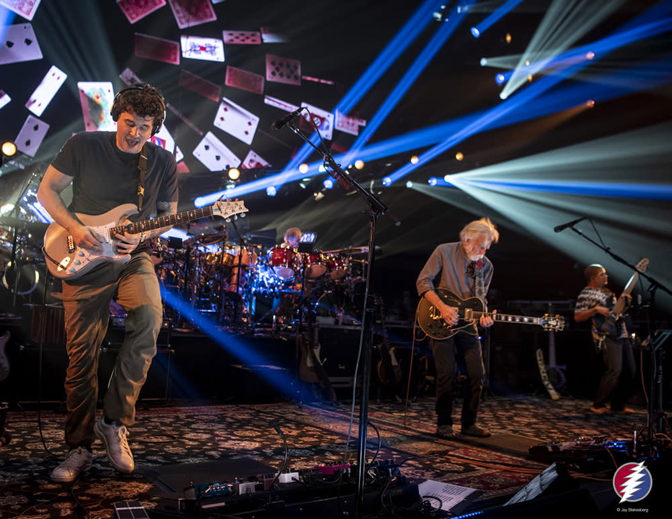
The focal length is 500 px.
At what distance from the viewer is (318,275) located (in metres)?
8.23

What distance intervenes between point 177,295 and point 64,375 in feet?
7.94

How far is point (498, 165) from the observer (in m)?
10.7

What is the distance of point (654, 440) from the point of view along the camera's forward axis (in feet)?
13.0

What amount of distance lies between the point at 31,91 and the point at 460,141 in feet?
26.5

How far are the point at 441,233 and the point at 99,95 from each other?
7.59 meters

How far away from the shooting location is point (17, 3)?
755cm

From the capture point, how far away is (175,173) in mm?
3016

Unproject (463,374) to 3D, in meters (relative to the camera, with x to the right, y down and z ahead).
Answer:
(2.00, 1.80, 7.83)

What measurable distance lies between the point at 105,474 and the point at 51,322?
9.72 feet

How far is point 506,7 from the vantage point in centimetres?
990

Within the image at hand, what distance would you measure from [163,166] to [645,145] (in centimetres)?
1001

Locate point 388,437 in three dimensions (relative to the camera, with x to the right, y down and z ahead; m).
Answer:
(0.48, 1.62, 4.54)

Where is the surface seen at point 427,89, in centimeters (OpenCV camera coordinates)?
(209, -388, 1138)

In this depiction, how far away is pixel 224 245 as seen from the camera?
886cm

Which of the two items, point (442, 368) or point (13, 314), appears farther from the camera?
point (13, 314)

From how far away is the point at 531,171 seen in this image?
10852mm

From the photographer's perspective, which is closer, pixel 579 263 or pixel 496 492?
pixel 496 492

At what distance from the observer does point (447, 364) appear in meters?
4.53

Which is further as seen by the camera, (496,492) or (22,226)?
(22,226)

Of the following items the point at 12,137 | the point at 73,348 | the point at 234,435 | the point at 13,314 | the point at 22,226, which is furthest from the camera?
the point at 12,137

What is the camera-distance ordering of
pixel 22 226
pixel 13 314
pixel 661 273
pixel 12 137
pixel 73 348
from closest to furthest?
pixel 73 348, pixel 13 314, pixel 22 226, pixel 12 137, pixel 661 273

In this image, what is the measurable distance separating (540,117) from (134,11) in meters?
8.25
